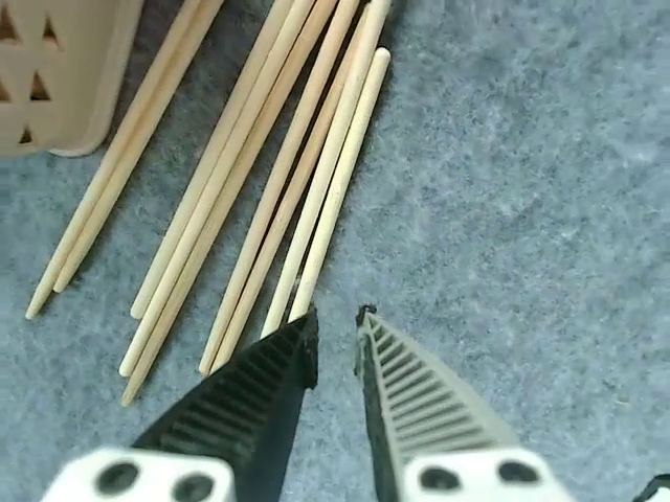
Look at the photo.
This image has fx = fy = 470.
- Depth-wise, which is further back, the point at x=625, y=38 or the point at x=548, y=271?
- the point at x=548, y=271
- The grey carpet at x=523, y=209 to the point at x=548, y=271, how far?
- around 2.3 cm
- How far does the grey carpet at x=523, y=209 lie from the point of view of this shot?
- around 15.5 cm
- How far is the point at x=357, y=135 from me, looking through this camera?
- around 15.5 cm
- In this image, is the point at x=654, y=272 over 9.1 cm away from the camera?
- yes
